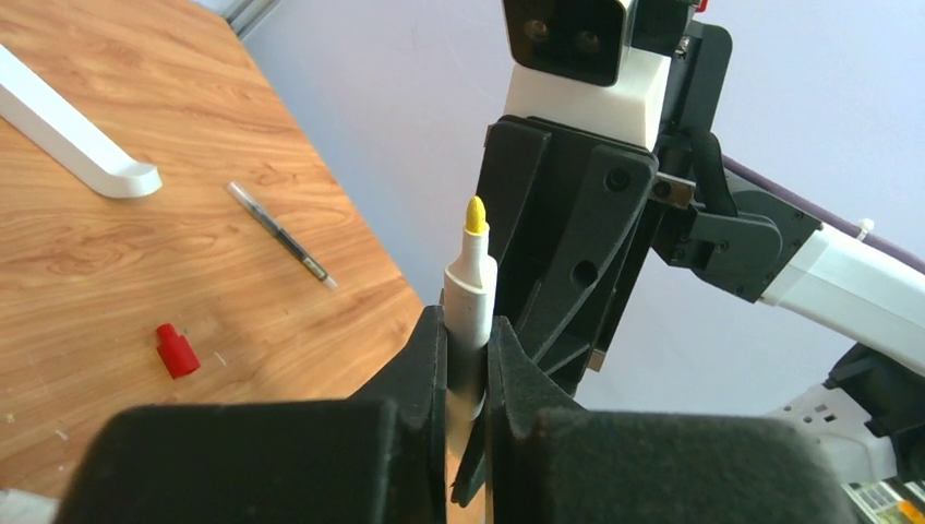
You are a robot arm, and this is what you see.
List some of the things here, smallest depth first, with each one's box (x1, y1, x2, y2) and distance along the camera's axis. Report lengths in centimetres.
red cap: [156, 324, 200, 379], 28.5 cm
white plastic strip: [0, 45, 161, 199], 28.8 cm
clear pen: [226, 182, 337, 289], 44.3 cm

